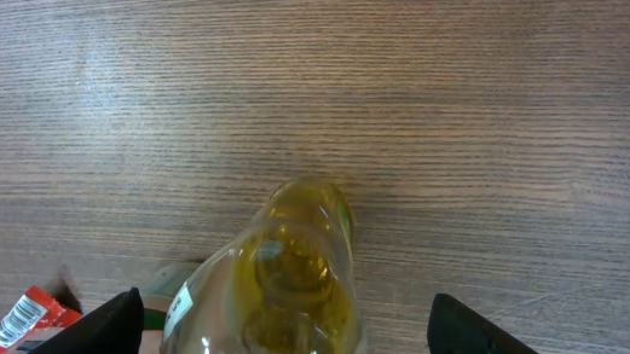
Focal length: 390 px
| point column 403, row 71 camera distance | 192 millimetres |
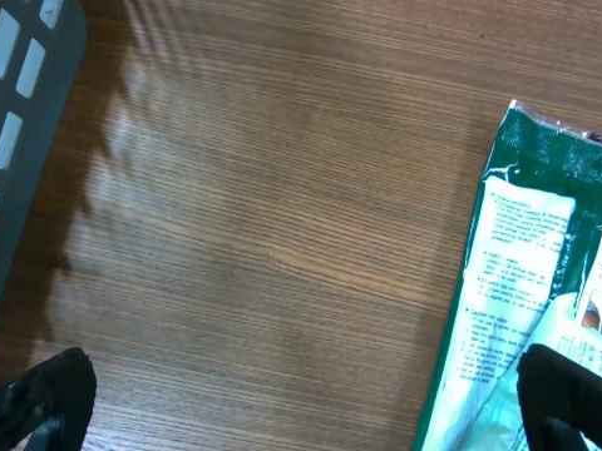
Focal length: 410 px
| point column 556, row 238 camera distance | 228 millimetres |
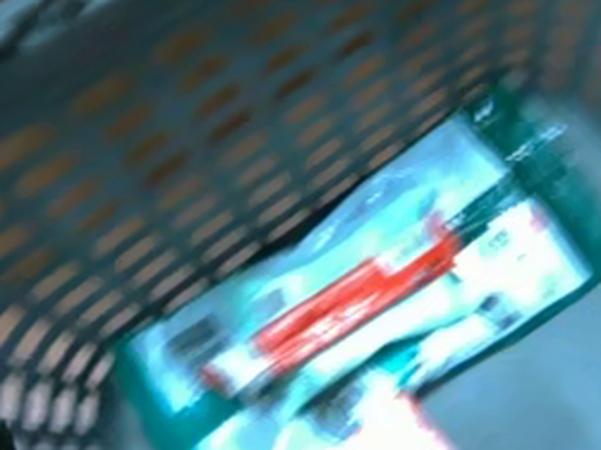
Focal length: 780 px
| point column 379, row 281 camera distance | 424 millimetres |
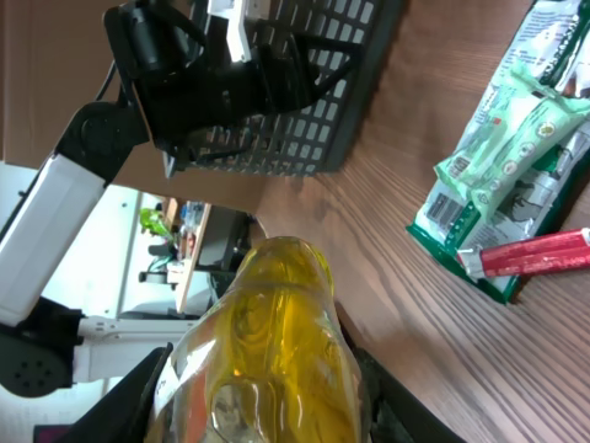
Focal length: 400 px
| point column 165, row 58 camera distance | 352 millimetres |
